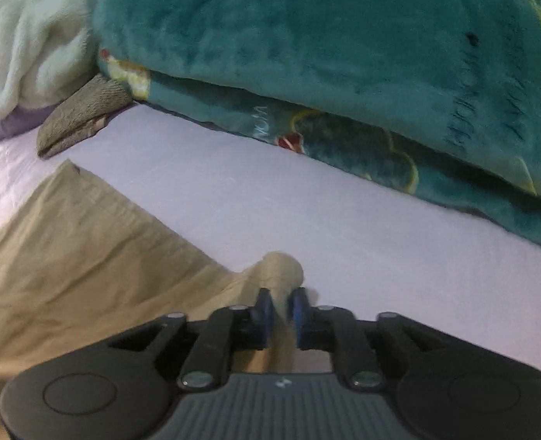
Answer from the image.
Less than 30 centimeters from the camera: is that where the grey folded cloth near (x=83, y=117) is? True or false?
false
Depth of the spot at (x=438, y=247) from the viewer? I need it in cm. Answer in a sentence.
The distance from the camera to the spot at (x=438, y=247) is 25.2 centimeters.
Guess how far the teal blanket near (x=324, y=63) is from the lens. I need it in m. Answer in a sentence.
The range from the camera to the teal blanket near (x=324, y=63) is 0.238 meters.
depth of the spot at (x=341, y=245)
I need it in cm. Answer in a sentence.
In camera coordinates, the spot at (x=341, y=245) has a depth of 26.6 centimeters.
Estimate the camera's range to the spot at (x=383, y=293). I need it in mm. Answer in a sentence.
The estimated depth of the spot at (x=383, y=293) from the camera is 228 millimeters.
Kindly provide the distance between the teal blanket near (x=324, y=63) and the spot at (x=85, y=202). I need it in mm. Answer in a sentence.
Measured in 3D, the distance from the teal blanket near (x=324, y=63) to the spot at (x=85, y=202) is 331 millimeters.
